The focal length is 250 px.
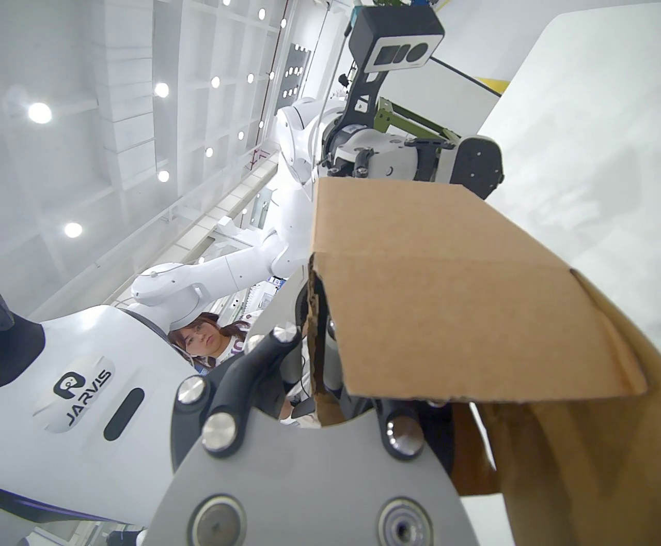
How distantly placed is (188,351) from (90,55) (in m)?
4.719

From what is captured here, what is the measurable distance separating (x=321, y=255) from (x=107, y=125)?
5.282m

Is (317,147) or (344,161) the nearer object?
(344,161)

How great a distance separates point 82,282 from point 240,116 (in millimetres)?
4669

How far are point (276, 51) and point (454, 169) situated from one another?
23.737 feet

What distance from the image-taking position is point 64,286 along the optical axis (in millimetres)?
3587

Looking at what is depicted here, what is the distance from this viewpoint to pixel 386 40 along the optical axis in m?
0.170

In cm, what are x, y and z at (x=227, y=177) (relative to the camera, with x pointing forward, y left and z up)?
(614.3, 248.7, 197.4)

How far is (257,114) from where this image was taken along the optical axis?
6.214 metres

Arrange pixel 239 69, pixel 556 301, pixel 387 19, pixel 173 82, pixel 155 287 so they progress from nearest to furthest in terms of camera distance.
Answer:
pixel 556 301 → pixel 387 19 → pixel 155 287 → pixel 173 82 → pixel 239 69

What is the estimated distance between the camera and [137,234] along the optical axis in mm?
4365

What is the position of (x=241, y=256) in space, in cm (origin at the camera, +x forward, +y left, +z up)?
(53.2, 18.4, 0.0)

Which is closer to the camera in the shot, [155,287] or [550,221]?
[550,221]

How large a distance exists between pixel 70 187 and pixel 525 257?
525.7 centimetres

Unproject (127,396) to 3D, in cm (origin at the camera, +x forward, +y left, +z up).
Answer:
(31.9, 27.6, -19.5)

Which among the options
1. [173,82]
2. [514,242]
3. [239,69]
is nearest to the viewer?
[514,242]

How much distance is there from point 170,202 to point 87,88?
2203mm

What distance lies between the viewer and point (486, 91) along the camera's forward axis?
3.660ft

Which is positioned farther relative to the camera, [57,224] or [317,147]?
[57,224]

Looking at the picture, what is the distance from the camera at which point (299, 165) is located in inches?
13.38

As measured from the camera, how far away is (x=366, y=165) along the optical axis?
212 mm

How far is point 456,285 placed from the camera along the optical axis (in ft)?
0.233

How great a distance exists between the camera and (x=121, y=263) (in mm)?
4304
